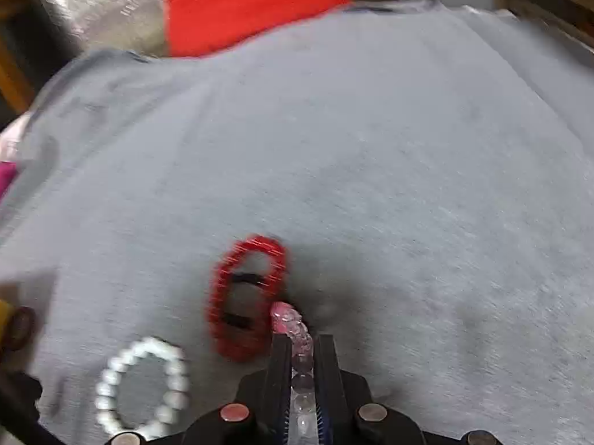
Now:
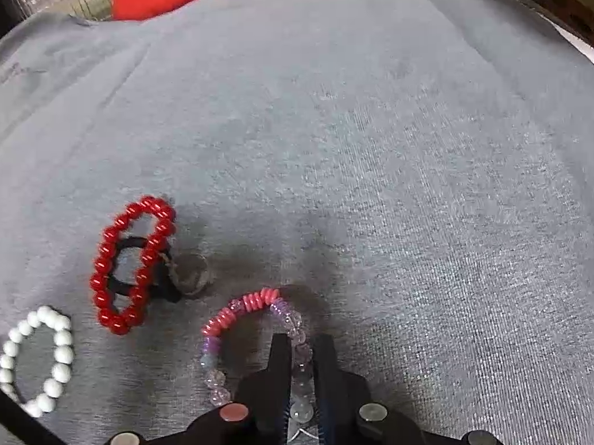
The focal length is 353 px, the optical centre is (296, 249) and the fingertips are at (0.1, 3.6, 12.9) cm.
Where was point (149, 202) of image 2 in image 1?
[260, 241]
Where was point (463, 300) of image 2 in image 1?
[542, 322]
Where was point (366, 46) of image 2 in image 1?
[435, 90]
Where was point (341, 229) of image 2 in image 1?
[439, 265]
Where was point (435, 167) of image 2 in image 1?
[512, 206]
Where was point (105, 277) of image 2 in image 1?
[222, 310]
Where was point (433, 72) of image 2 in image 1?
[499, 116]
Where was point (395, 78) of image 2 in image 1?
[467, 123]
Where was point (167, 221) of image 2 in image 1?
[281, 260]
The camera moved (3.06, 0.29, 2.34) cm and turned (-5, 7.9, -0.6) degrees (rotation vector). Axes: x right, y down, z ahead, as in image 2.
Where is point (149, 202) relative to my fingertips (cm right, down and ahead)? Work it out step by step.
Match in image 1: (260, 241)
Lens distortion: too large to triangulate
Depth ≈ 18.0 cm
Right of the camera ≈ -8.1 cm
Down from the camera ≈ -2.6 cm
Offset = (right, down, depth) - fingertips = (-8.1, -2.6, 18.0) - (0.1, 3.6, 12.9) = (-8.2, -6.2, 5.1) cm
Would closing now pinch that exact spot? no
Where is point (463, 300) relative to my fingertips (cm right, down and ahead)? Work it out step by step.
Match in image 1: (542, 322)
Lens distortion: too large to triangulate
Depth ≈ 13.4 cm
Right of the camera ≈ 6.9 cm
Down from the camera ≈ 2.1 cm
Offset = (right, down, depth) - fingertips = (6.9, 2.1, 13.4) - (0.1, 3.6, 12.9) = (6.8, -1.5, 0.5) cm
Would closing now pinch that exact spot? no
